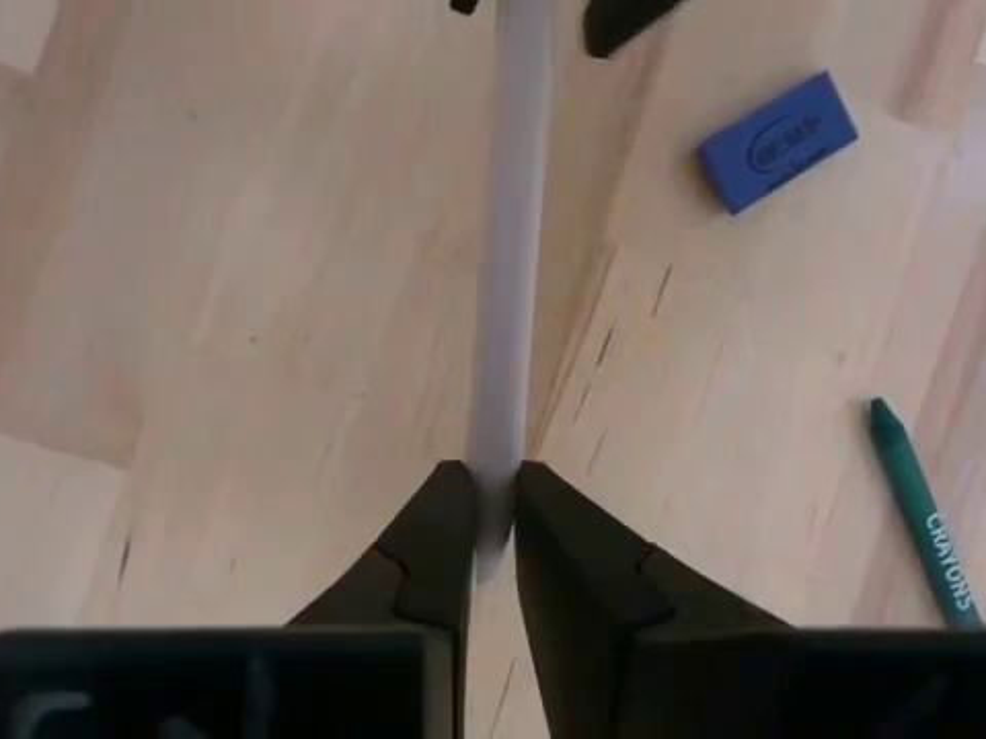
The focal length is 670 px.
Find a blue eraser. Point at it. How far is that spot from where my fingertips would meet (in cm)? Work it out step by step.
Where the fingertips would meet: at (505, 489), depth ~ 10.9 cm
Blue eraser: at (798, 130), depth ~ 17.9 cm
Forward = object depth - fingertip depth = 17.9 - 10.9 = 7.0 cm
Right of the fingertips ~ 8.7 cm
Down from the fingertips ~ -8.6 cm
Straight-line distance = sqrt(forward**2 + right**2 + down**2) = sqrt(7.0**2 + 8.7**2 + (-8.6)**2) = 14.1 cm
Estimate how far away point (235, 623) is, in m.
0.161
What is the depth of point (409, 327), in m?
0.166
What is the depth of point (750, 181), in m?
0.177
